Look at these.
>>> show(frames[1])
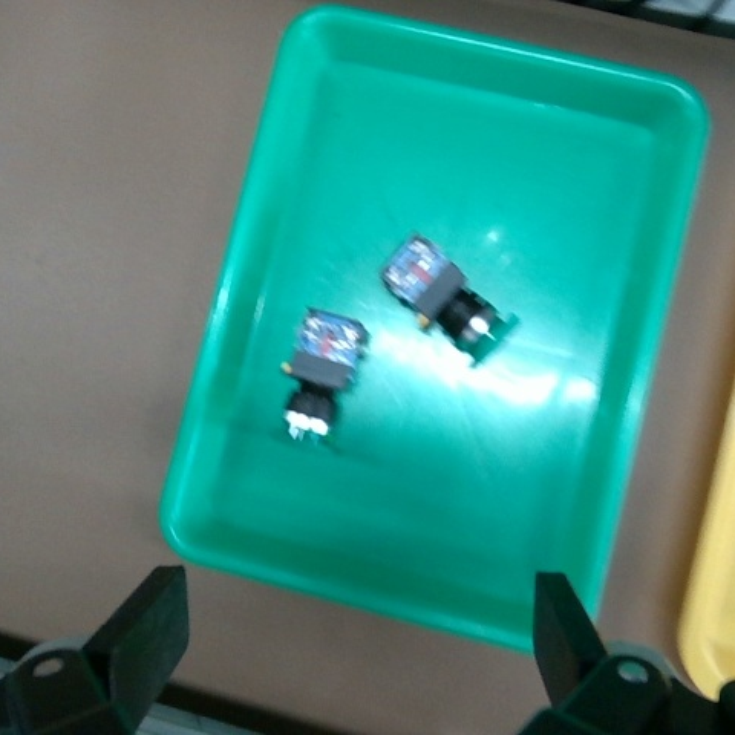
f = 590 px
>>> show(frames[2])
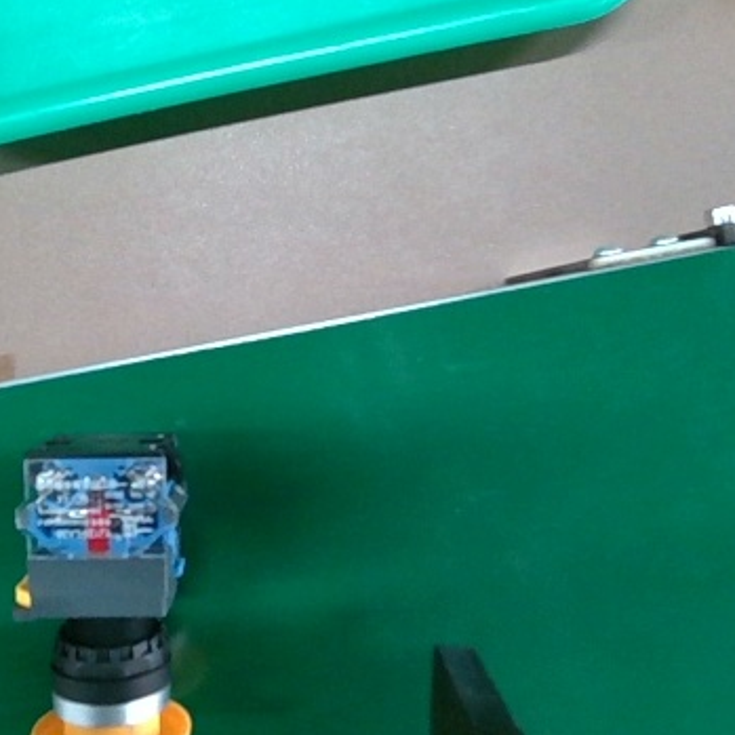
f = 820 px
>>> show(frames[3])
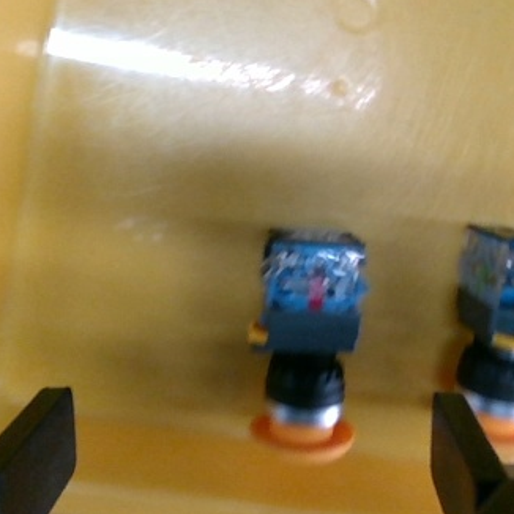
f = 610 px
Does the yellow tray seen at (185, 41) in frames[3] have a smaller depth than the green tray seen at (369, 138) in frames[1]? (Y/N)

Y

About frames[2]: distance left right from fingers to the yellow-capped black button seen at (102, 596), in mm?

Left 21 millimetres

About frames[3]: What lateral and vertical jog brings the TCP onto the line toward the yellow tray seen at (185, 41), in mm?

Left 30 millimetres, up 105 millimetres

